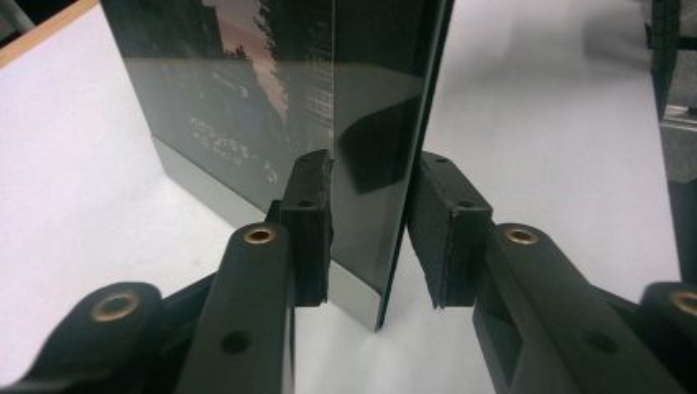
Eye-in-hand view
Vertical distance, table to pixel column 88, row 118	0 inches
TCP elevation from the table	3 inches
